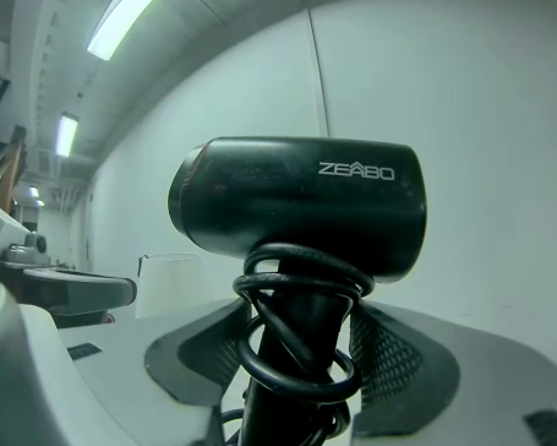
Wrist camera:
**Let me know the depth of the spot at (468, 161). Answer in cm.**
Somewhere near 29.4 centimetres.

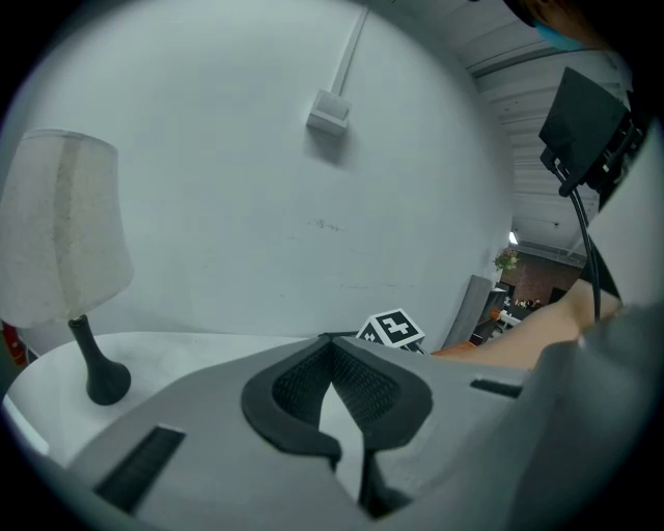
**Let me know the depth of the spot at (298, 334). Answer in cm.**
Somewhere near 41.7 centimetres.

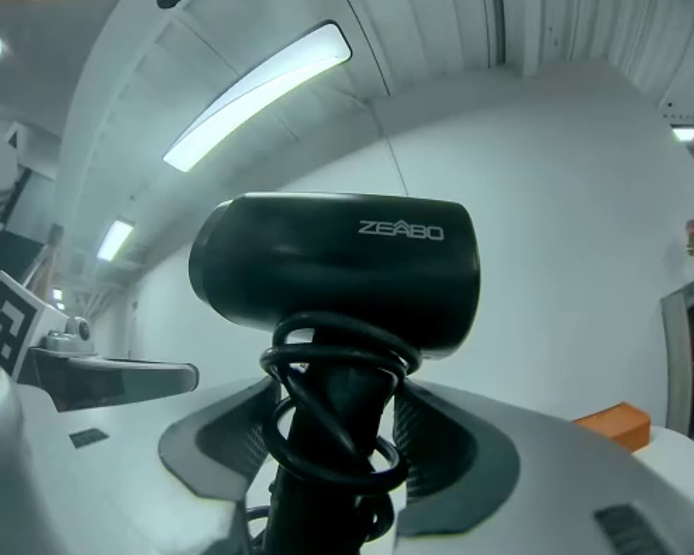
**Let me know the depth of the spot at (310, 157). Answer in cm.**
Somewhere near 129.0 centimetres.

